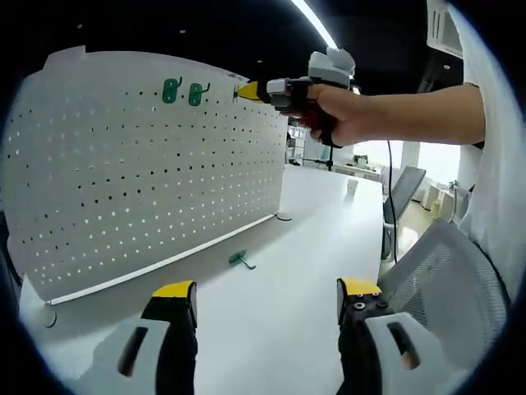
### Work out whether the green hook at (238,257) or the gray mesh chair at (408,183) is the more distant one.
gray mesh chair

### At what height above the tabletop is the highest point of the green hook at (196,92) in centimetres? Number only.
33.5

